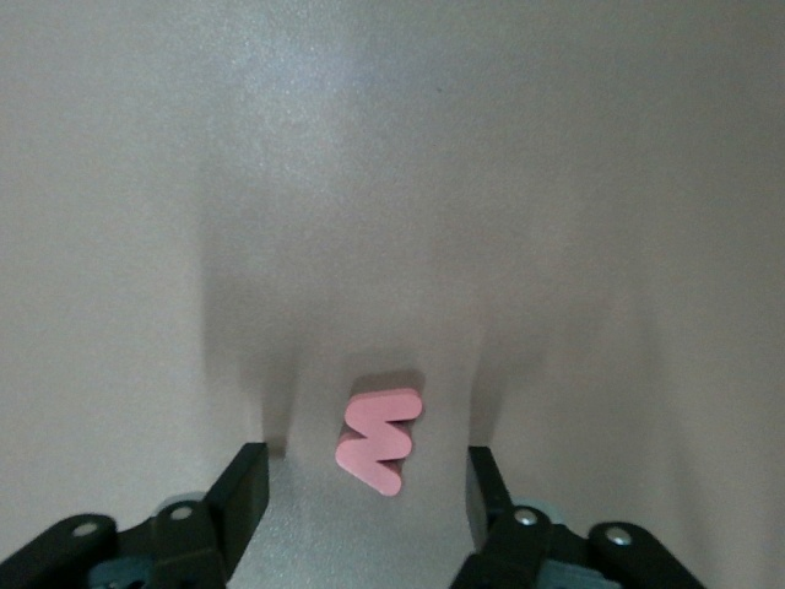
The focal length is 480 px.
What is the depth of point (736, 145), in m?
0.155
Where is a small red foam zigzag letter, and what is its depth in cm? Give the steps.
Location: (361, 454)
Opposite edges: (365, 482), (388, 390)
Apparent span = √((388 − 365)² + (482 − 390)²) = 95 px
Real span ≈ 3.2 cm
Depth = focal length × real span / apparent span = 480 × 3.2 / 95 = 16.2 cm
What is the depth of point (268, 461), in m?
0.158
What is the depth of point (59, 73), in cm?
14.7
